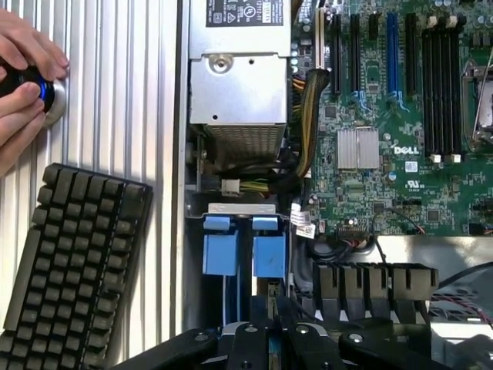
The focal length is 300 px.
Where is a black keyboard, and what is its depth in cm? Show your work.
Pixel: (78, 269)
Edge pixels: (20, 263), (130, 292)
Size in the image = √((130 − 20)² + (292 − 263)²) = 114 px
Real size ≈ 12.5 cm
Distance = focal length × real size / size in the image = 300 × 12.5 / 114 = 32.9 cm
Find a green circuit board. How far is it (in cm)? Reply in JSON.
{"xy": [348, 196], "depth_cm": 32.7}
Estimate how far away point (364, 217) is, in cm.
32.5
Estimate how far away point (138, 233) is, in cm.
34.2
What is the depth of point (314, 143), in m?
0.26
